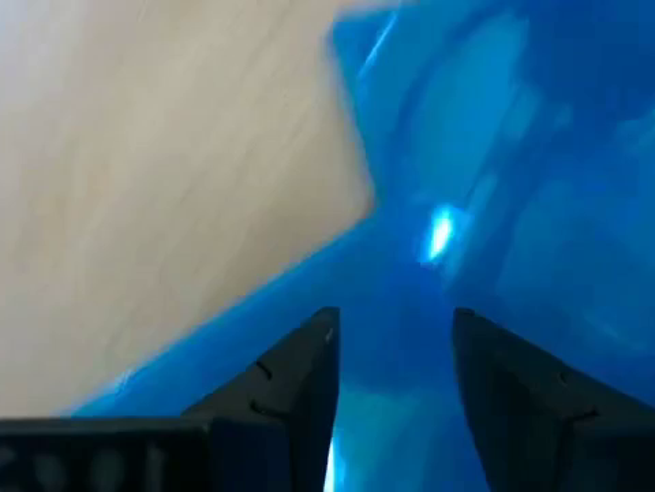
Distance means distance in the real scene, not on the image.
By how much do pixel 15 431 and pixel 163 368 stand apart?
12.0cm

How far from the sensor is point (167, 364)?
15.0cm

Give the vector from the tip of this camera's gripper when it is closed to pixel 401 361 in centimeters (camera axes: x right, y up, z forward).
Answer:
(0.8, -1.9, 4.2)

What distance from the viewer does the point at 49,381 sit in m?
0.147

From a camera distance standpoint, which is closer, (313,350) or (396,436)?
(313,350)

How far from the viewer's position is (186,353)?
0.151 metres

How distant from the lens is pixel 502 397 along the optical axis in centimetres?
7.5

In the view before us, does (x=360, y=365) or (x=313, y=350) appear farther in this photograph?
(x=360, y=365)

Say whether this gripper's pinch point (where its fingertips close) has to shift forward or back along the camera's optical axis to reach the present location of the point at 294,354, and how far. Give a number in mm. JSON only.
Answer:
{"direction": "back", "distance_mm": 30}

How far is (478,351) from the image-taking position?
3.37 inches

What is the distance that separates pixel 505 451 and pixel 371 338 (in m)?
0.077

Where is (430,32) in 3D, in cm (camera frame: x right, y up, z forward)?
(3.6, 7.4, 15.2)

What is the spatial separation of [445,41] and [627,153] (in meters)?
0.076

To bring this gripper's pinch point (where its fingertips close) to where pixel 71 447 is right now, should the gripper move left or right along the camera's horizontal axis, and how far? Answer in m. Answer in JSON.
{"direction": "left", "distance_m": 0.038}

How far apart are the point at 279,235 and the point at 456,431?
0.091 meters

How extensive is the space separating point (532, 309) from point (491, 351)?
85mm

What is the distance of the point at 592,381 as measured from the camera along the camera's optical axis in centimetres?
6.6

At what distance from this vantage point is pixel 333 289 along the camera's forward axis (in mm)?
151

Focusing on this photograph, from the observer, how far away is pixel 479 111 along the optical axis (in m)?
0.151

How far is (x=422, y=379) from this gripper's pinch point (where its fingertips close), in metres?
0.051

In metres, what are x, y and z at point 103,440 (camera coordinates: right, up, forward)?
(-0.018, -0.016, 0.036)

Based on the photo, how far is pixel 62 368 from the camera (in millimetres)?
148

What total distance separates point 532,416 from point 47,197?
6.11 inches

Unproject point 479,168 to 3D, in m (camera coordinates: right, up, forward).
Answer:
(0.054, 0.027, 0.152)
